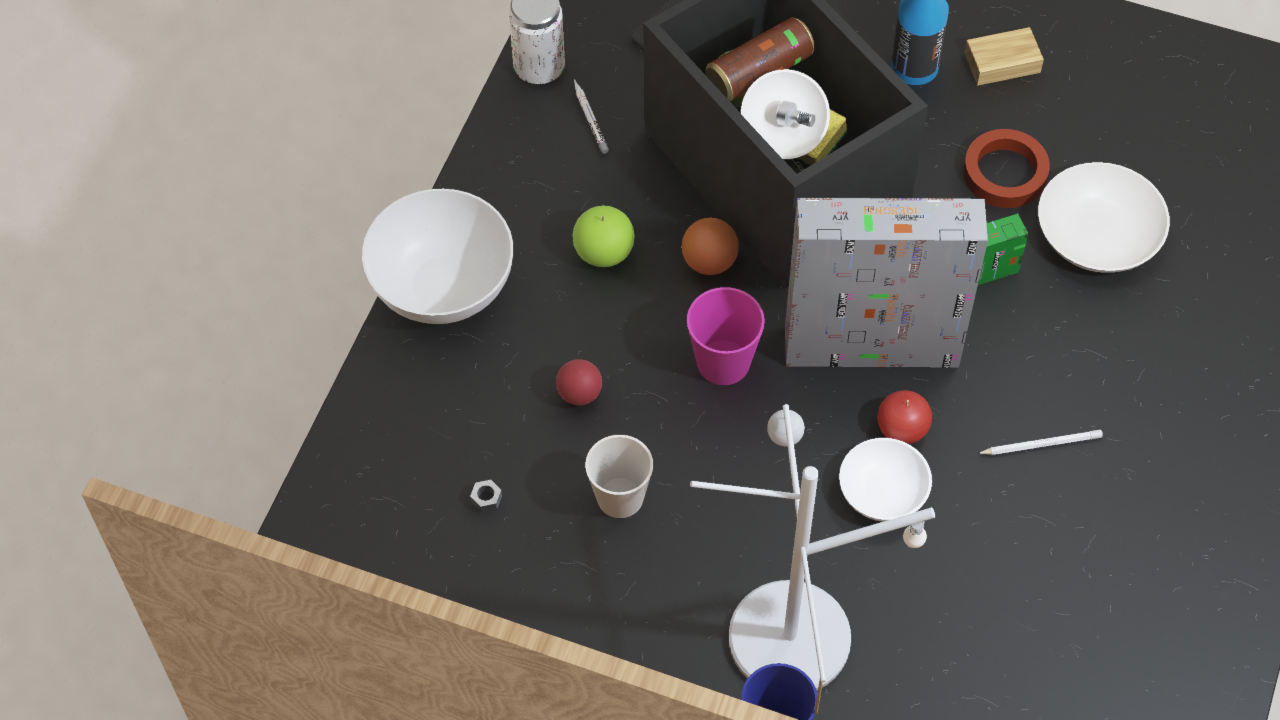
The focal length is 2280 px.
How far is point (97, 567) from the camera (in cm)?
345.7
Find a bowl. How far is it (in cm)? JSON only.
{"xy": [438, 255], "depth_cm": 286.1}
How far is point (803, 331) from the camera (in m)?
2.710
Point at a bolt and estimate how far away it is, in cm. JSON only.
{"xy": [793, 115], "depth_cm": 275.5}
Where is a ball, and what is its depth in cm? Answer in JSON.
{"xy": [710, 246], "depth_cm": 279.4}
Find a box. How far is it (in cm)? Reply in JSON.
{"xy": [1003, 248], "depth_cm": 278.3}
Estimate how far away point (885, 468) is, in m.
2.706
